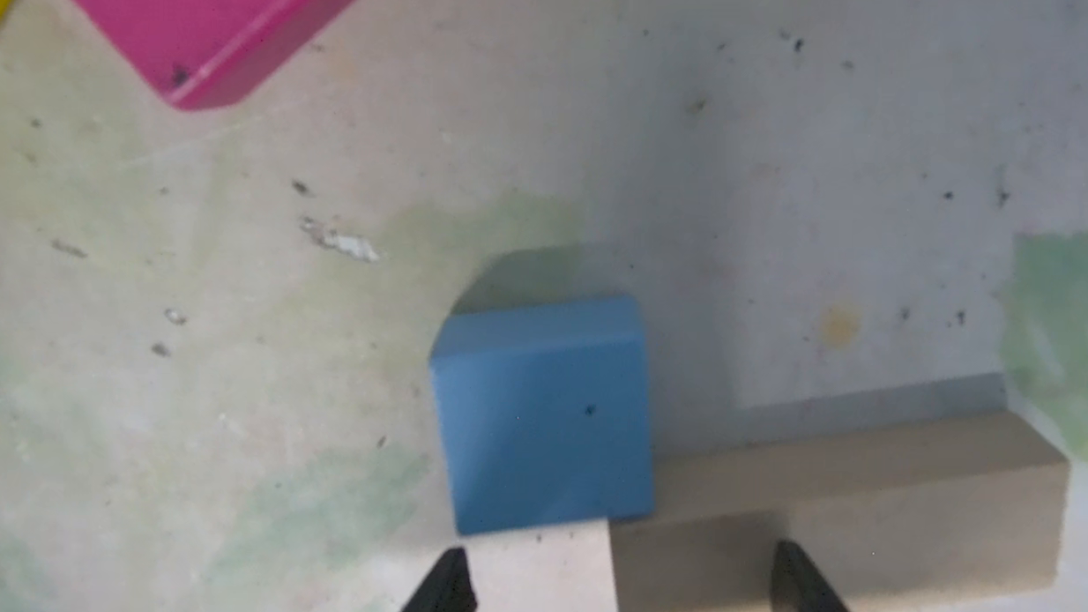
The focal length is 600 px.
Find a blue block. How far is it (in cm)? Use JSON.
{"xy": [538, 375], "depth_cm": 8.3}
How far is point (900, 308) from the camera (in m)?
0.101
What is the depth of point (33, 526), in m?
0.099
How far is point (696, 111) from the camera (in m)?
0.089
